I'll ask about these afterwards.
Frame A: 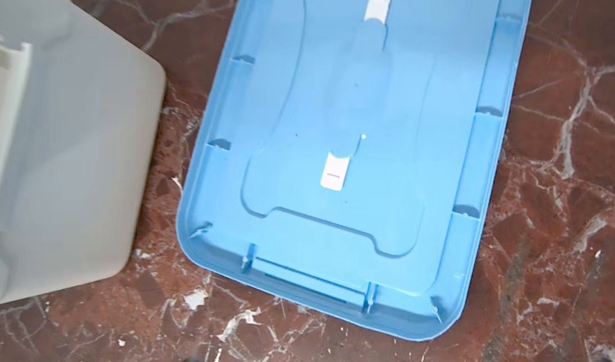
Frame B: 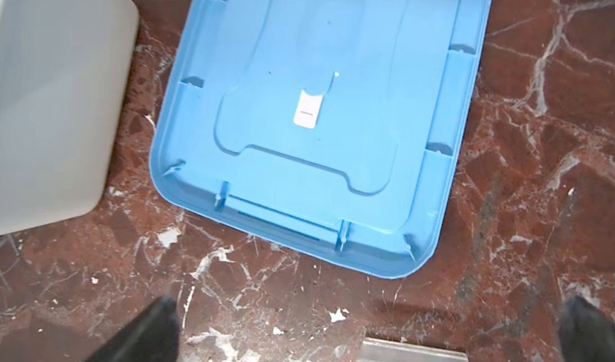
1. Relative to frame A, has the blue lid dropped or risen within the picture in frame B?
Risen.
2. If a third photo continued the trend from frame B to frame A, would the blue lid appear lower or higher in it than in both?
Lower.
